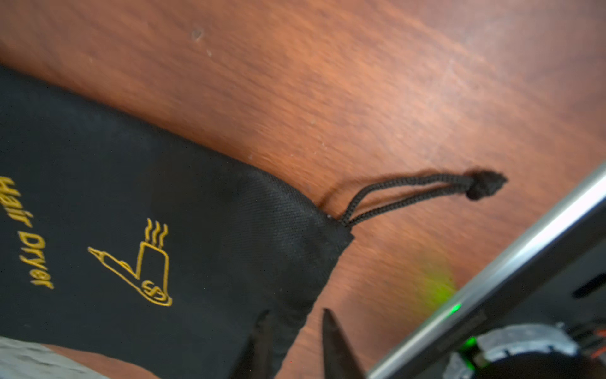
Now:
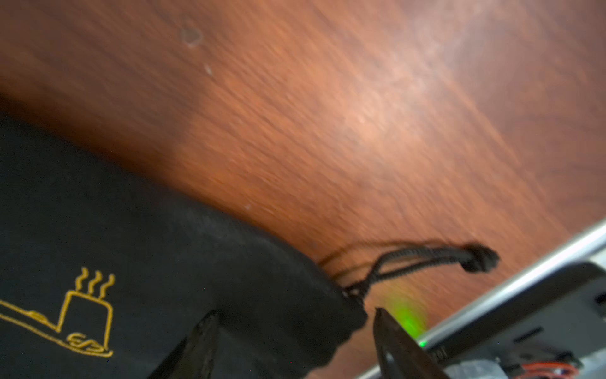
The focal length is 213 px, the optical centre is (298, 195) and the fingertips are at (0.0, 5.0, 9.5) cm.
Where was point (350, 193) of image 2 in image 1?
[329, 132]
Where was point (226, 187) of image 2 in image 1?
[233, 142]
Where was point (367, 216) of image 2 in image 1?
[351, 153]
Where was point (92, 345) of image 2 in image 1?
[158, 293]
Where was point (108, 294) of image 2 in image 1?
[164, 243]
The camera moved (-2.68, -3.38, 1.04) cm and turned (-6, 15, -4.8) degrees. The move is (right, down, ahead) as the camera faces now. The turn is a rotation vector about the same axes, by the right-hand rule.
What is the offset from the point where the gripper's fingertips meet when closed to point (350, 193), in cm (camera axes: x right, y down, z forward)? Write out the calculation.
In image 1: (329, 132)
Lens distortion: small
With the camera's turn undone = (329, 132) rotated by (6, -15, 4.8) degrees = (279, 108)
Shift in y = 108 - 193 = -85 px
Pixels from centre = 108 - 195 = -87 px
Depth = (focal length * move down - pixels from centre * move ahead) / shift = (213 * (-3.38) - (-87) * 1.04) / (-85) = (-719.94 - (-90.48)) / (-85) = -629.46 / (-85) = 7.4 cm
Right of the camera = (x - centre x) * depth / focal length = (350 - 298) * 7.4 / 213 = 1.8 cm
Down from the camera = (y - centre y) * depth / focal length = (193 - 195) * 7.4 / 213 = -0.1 cm
From the fingertips = (right, down, depth) - fingertips = (1.8, -0.1, 7.4) - (0.0, 5.0, 9.5) = (1.8, -5.1, -2.1) cm
Would closing now pinch that exact spot? no
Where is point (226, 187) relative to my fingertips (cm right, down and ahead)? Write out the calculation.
In image 1: (233, 142)
Lens distortion: small
With the camera's turn undone = (233, 142) rotated by (6, -15, 4.8) degrees = (168, 100)
Shift in y = 100 - 187 = -87 px
Pixels from centre = 100 - 195 = -95 px
Depth = (focal length * move down - pixels from centre * move ahead) / shift = (213 * (-3.38) - (-95) * 1.04) / (-87) = (-719.94 - (-98.8)) / (-87) = -621.14 / (-87) = 7.1 cm
Right of the camera = (x - centre x) * depth / focal length = (226 - 298) * 7.1 / 213 = -2.4 cm
Down from the camera = (y - centre y) * depth / focal length = (187 - 195) * 7.1 / 213 = -0.3 cm
From the fingertips = (right, down, depth) - fingertips = (-2.4, -0.3, 7.1) - (0.0, 5.0, 9.5) = (-2.4, -5.3, -2.4) cm
Would closing now pinch that exact spot? no
